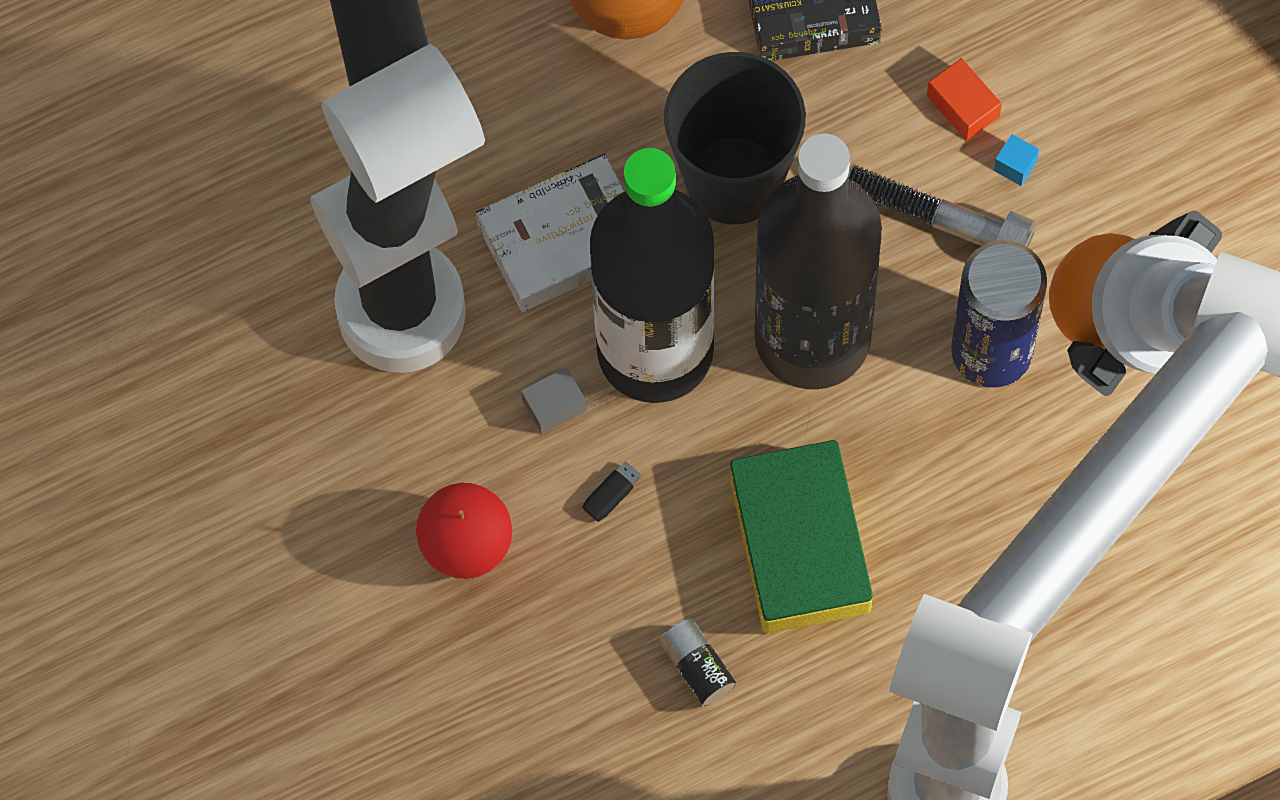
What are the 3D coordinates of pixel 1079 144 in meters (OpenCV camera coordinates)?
(0.289, -0.168, 2.972)

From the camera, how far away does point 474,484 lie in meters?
2.857

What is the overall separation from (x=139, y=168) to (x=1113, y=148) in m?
0.641

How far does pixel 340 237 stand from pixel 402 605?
0.878 feet

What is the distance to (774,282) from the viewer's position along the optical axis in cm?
276.8

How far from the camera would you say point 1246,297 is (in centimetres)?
252.9

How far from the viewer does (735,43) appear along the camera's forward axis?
9.841 ft

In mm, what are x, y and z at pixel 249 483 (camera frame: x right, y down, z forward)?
(-251, 54, 2902)

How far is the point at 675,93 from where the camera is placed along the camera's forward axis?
9.437 ft

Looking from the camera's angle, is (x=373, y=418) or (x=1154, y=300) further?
(x=373, y=418)

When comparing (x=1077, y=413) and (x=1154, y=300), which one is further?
(x=1077, y=413)

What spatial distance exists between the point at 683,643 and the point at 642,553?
0.077 m

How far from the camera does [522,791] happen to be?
9.292 feet

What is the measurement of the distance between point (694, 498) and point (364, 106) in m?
0.510

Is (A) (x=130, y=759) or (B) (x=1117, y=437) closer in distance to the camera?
(B) (x=1117, y=437)

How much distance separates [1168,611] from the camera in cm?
286.5

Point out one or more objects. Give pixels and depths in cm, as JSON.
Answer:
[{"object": "battery", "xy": [697, 662], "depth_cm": 283.2}, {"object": "block", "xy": [554, 400], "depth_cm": 289.7}]

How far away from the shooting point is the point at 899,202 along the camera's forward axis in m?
2.933
